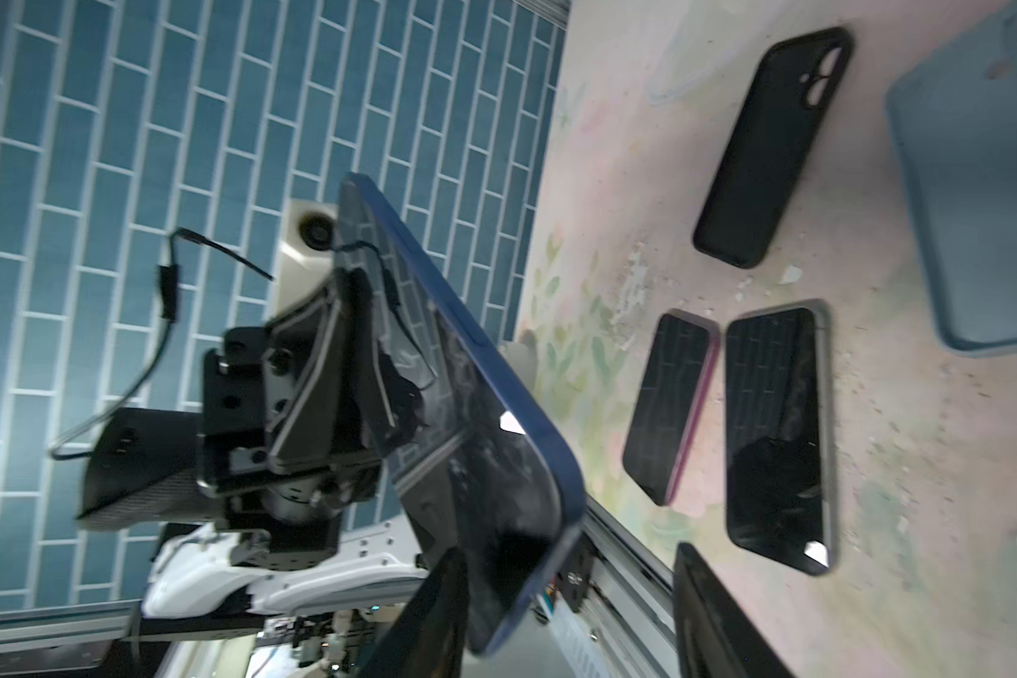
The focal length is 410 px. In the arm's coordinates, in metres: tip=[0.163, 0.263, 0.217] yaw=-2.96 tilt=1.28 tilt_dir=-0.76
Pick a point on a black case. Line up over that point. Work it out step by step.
Black case: at (773, 149)
Where the gripper would land: (558, 566)
Error right in the picture ≈ -0.031 m (measured in the arm's xy plane; from this camera angle, the point appears right of the landing spot)
Error up in the picture ≈ 0.243 m
Picture right, in the arm's axes = (cos(yaw), sin(yaw)) = (cos(-2.96), sin(-2.96)) = (-0.984, -0.181)
Picture up, in the arm's axes = (-sin(yaw), cos(yaw)) = (0.181, -0.984)
Move = error right · picture right + error up · picture up = -0.031 · (-0.984, -0.181) + 0.243 · (0.181, -0.984) = (0.074, -0.234) m
Target = tip + move = (0.163, 0.263) + (0.074, -0.234) = (0.237, 0.029) m
Distance to move = √(0.074² + (-0.234)²) = 0.245 m
Lined up before moving (within 0.02 m)? 0.245 ≥ 0.02, so no
